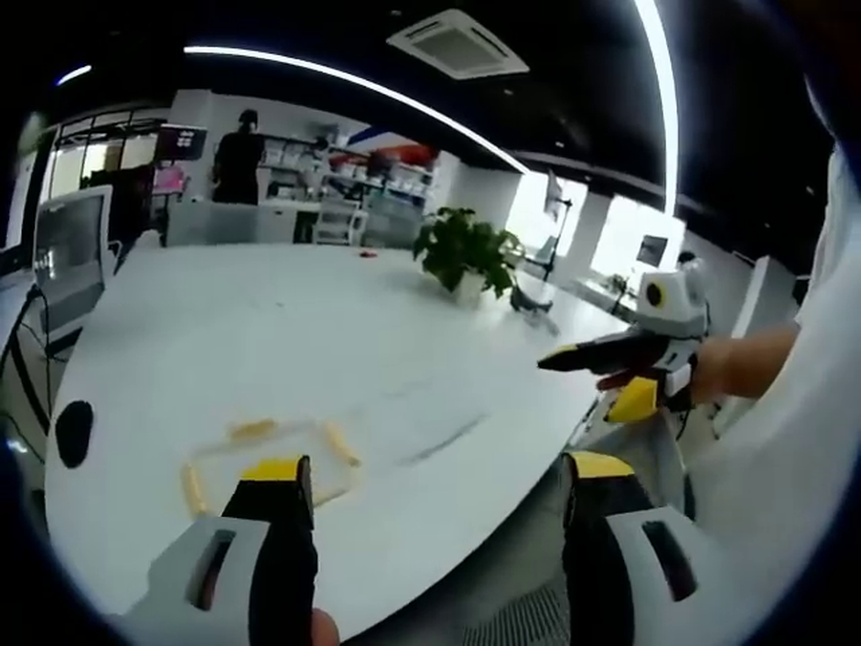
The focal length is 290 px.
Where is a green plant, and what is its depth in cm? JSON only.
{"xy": [459, 245], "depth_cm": 82.7}
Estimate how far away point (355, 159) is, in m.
4.564
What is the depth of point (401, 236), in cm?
311.6
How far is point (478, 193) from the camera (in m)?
6.101
